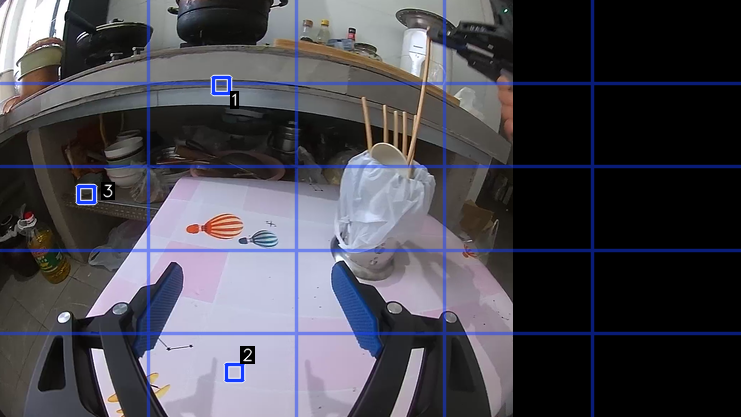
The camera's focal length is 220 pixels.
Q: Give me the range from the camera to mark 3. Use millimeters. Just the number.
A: 611
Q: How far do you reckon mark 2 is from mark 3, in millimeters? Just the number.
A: 770
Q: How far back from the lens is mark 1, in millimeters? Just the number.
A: 335
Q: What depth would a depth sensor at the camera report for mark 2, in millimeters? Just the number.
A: 172
